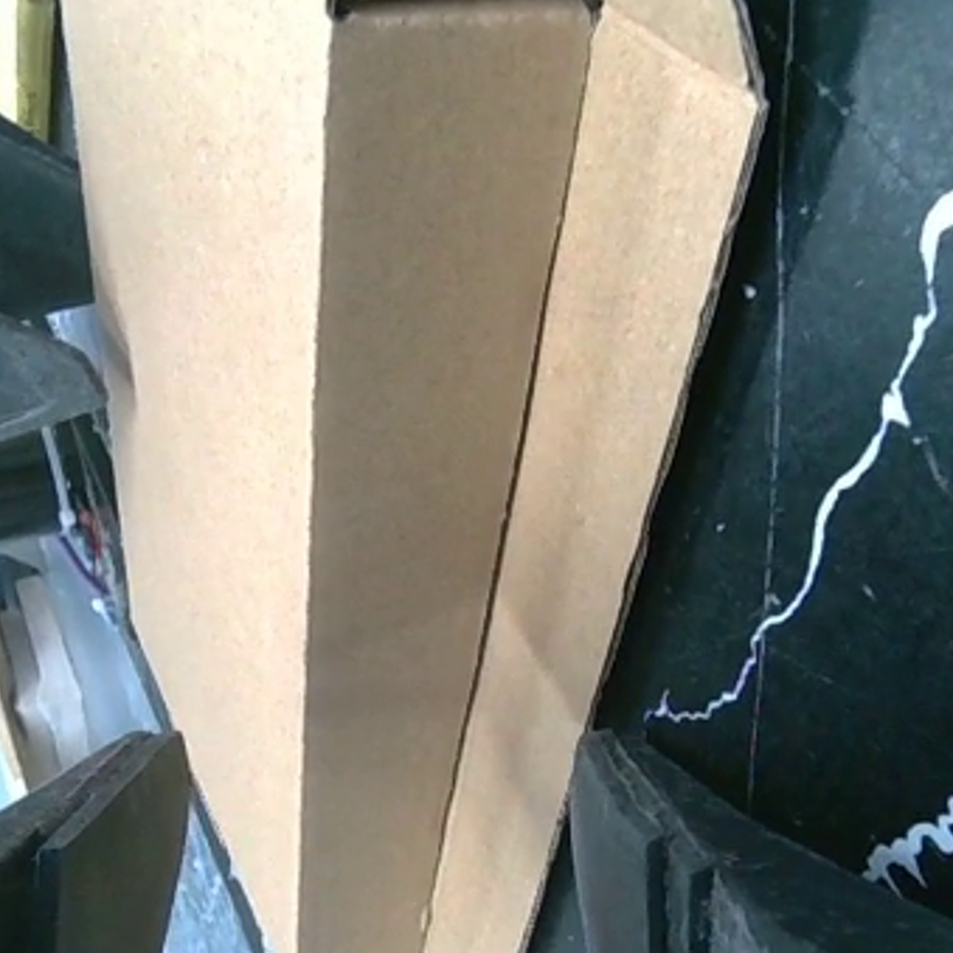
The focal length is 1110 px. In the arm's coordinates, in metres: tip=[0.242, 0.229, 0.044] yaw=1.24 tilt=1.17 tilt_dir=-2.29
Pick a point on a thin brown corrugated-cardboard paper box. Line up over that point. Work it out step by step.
Thin brown corrugated-cardboard paper box: pixel (330, 119)
Going straight down, the gripper lands at: (548, 698)
Error right in the picture ≈ 0.000 m
Error up in the picture ≈ 0.077 m
Picture right, in the arm's axes = (cos(yaw), sin(yaw)) = (cos(1.24), sin(1.24)) = (0.325, 0.946)
Picture up, in the arm's axes = (-sin(yaw), cos(yaw)) = (-0.946, 0.325)
Move = error right * picture right + error up * picture up = 0.000 * (0.325, 0.946) + 0.077 * (-0.946, 0.325) = (-0.073, 0.025) m
Goal = tip + move = (0.242, 0.229) + (-0.073, 0.025) = (0.169, 0.254) m
Length of the move = sqrt((-0.073)^2 + 0.025^2) = 0.077 m
Lined up before moving (within 0.02 m)? 0.077 >= 0.02, so no
